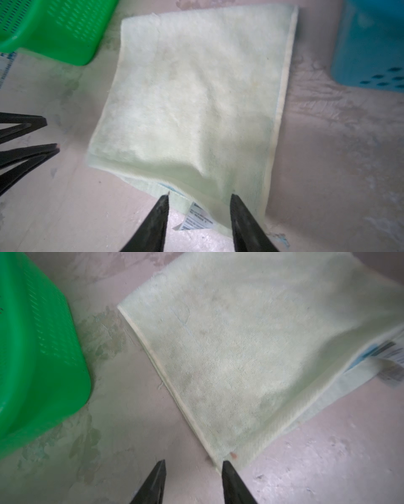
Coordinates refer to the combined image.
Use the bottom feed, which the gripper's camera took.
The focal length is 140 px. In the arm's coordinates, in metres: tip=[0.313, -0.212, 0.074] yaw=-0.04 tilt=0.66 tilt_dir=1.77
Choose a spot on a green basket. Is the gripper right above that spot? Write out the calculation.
Green basket: pixel (33, 350)
Spot straight below the gripper: (203, 433)
Gap right in the picture: about -0.115 m
Gap up in the picture: about 0.068 m
Picture right, in the arm's axes = (cos(yaw), sin(yaw)) = (cos(-0.04), sin(-0.04)) = (0.999, -0.040)
Picture up, in the arm's axes = (-sin(yaw), cos(yaw)) = (0.040, 0.999)
Move = gap right * picture right + gap up * picture up = -0.115 * (0.999, -0.040) + 0.068 * (0.040, 0.999) = (-0.112, 0.073) m
Goal = tip + move = (0.313, -0.212) + (-0.112, 0.073) = (0.201, -0.139) m
Distance to move = sqrt((-0.112)^2 + 0.073^2) = 0.134 m
Lined up (within 0.02 m)? 0.134 >= 0.02, so no
